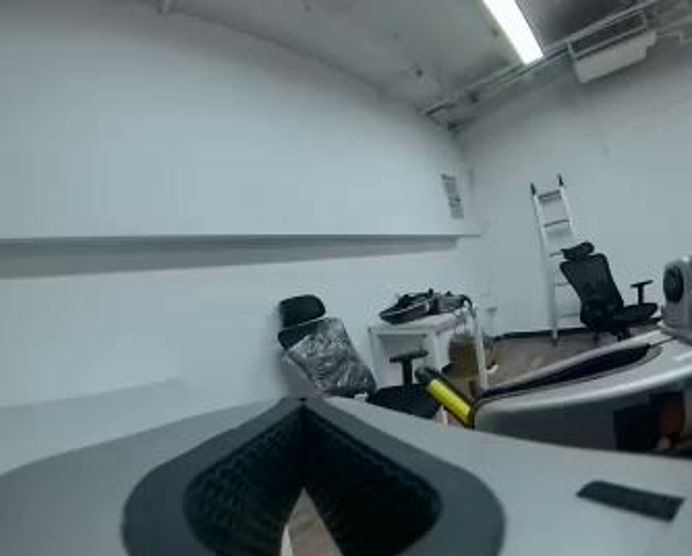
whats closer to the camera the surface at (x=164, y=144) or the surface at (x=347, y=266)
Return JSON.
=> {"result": "surface at (x=164, y=144)"}
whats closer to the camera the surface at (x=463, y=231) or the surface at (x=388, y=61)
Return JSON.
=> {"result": "surface at (x=388, y=61)"}
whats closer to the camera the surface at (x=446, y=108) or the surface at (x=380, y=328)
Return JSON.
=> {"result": "surface at (x=380, y=328)"}
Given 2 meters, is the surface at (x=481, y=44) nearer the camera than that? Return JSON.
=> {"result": false}
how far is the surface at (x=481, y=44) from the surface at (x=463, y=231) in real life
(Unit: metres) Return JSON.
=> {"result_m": 2.09}
